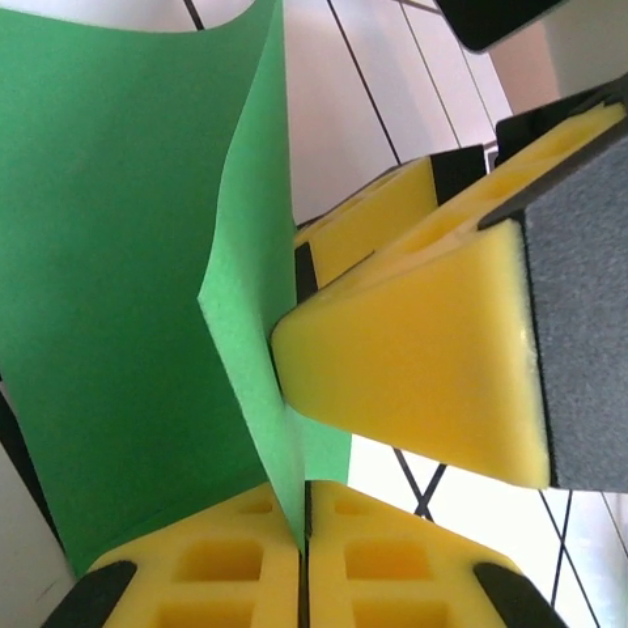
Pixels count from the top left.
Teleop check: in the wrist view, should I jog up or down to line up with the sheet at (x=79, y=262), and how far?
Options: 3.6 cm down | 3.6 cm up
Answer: 3.6 cm up
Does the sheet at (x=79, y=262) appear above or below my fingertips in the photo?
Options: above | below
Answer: above
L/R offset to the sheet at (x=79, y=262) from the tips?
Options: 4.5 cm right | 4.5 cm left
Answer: 4.5 cm left
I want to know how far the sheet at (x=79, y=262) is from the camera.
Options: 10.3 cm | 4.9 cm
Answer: 10.3 cm
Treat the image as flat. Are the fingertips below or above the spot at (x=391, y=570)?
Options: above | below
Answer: above
